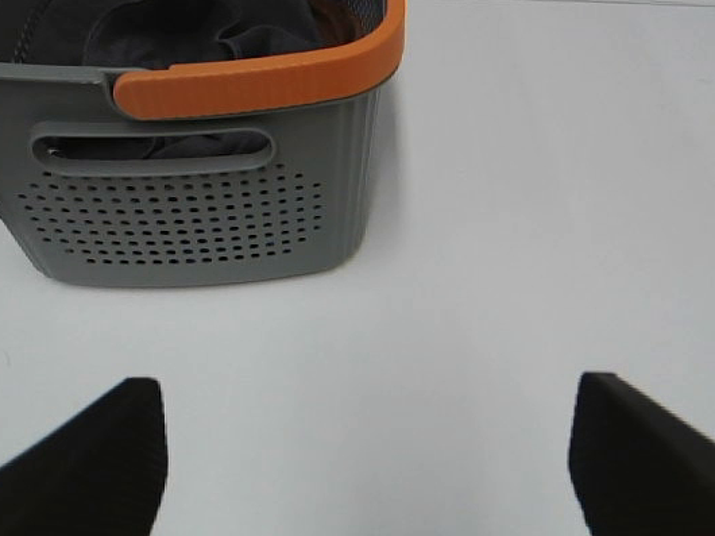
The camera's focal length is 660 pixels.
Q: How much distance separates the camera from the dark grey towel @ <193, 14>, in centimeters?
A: Roughly 49.8 centimeters
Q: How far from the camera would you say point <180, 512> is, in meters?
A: Roughly 0.379 meters
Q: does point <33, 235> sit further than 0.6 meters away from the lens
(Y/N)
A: N
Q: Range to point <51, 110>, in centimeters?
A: Roughly 31.6 centimeters
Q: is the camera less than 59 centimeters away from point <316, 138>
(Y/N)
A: Y
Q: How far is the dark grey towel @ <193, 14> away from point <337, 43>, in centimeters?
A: Roughly 11.0 centimeters
